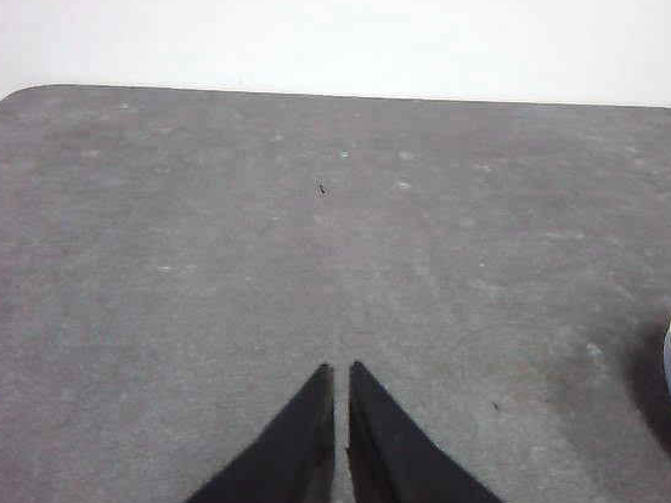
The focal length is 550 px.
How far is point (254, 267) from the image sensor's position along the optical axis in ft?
1.229

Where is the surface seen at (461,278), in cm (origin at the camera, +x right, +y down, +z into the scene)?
(8.7, 1.9, 37.9)

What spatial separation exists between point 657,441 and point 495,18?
572 mm

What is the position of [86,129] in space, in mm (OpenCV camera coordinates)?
(-251, -124, 563)

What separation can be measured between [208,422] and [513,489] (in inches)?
5.56

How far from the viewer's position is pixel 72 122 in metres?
0.577

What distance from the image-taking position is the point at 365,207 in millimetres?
461

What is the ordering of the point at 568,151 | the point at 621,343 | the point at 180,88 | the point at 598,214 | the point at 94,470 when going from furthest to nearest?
the point at 180,88, the point at 568,151, the point at 598,214, the point at 621,343, the point at 94,470

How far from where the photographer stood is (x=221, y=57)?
0.686m

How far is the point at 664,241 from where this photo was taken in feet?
1.459

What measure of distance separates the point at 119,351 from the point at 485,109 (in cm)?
56.5

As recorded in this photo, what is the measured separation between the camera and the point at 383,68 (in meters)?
0.713

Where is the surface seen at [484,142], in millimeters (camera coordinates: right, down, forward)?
(165, -121, 608)

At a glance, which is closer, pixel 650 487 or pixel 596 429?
pixel 650 487

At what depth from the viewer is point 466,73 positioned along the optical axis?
0.727 metres

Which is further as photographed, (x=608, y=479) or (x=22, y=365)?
(x=22, y=365)

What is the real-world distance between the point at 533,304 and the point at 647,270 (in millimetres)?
112

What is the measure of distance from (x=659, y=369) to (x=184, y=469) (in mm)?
261

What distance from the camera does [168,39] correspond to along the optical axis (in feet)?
2.191

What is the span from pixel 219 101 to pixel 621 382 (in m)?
0.533

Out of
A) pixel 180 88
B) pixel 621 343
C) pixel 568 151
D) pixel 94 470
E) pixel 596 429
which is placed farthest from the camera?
pixel 180 88

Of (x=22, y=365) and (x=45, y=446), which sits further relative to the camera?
(x=22, y=365)

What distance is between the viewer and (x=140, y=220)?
41.7cm
